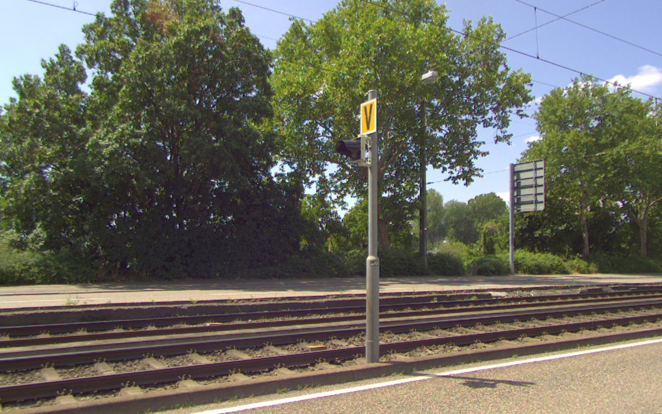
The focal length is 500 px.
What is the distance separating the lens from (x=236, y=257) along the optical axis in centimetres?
2431

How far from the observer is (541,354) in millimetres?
7810

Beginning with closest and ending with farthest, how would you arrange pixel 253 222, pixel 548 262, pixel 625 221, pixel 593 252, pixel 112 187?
pixel 112 187
pixel 253 222
pixel 548 262
pixel 593 252
pixel 625 221

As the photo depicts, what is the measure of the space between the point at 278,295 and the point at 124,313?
578cm

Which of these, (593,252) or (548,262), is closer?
(548,262)

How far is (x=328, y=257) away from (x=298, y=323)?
57.0ft

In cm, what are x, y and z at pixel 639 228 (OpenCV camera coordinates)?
(3107, 226, 5426)

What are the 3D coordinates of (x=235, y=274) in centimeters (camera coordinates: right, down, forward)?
(-468, 314, 2398)

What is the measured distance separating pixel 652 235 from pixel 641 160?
1004cm

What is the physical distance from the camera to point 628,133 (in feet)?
146

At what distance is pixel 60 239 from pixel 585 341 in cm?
2090

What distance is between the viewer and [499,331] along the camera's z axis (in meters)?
9.40

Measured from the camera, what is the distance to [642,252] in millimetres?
54944

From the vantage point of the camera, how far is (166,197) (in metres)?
22.3

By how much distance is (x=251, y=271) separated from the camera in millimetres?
24591

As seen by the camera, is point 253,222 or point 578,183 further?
point 578,183

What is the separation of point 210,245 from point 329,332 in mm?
15419

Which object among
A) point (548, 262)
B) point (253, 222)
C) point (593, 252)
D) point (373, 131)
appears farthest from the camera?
point (593, 252)

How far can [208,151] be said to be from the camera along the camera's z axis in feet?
63.5

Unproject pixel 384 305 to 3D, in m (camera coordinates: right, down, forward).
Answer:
(1.46, 2.64, 13.95)

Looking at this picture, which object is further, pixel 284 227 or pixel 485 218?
pixel 485 218

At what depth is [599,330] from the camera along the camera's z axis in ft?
35.1

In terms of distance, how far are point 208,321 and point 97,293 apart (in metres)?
6.84
